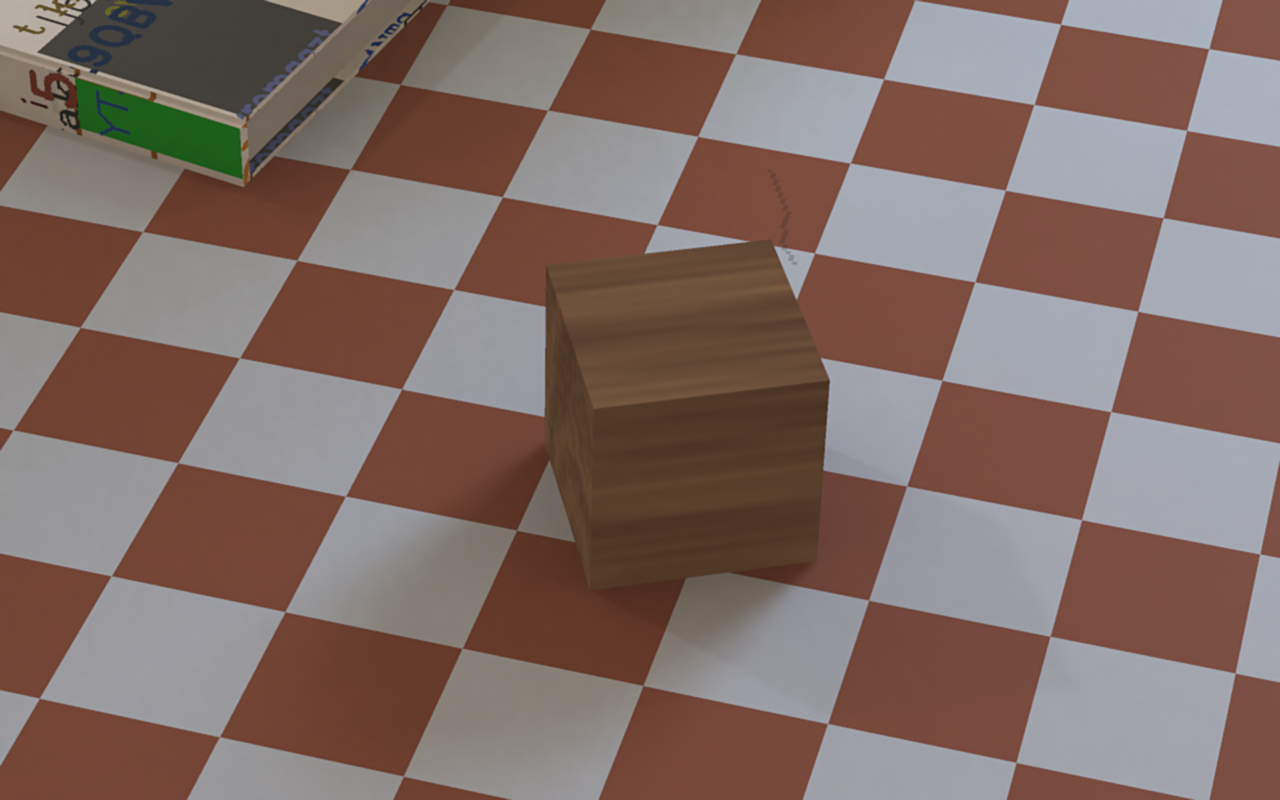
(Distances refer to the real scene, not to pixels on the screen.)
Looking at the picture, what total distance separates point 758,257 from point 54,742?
0.373 ft

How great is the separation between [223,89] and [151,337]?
4.8 centimetres

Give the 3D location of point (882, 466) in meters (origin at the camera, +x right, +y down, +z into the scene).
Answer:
(0.034, 0.009, 0.492)

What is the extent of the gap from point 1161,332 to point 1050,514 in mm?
46

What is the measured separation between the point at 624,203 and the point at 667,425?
9.0 cm

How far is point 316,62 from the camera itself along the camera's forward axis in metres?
0.56

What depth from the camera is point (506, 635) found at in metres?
0.46

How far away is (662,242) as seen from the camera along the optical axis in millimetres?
532

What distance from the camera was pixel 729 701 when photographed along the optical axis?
45.5 centimetres

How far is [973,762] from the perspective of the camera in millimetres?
447

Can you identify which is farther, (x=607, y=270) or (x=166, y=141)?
(x=166, y=141)

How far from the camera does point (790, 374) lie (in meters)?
0.46

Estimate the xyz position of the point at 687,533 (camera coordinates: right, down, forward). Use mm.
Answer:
(6, 18, 468)

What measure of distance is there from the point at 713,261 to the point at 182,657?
88mm

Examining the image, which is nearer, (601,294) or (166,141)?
(601,294)

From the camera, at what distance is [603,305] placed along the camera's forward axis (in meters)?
0.47

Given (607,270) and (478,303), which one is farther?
(478,303)

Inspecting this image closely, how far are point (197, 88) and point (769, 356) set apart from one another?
4.85 inches

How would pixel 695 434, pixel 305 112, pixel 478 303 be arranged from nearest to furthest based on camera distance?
pixel 695 434, pixel 478 303, pixel 305 112

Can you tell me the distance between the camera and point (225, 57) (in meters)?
0.55

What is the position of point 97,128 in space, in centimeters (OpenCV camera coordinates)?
(-8.4, -4.2, 54.7)

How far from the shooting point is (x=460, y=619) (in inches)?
18.34

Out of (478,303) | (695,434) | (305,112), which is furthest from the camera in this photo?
(305,112)
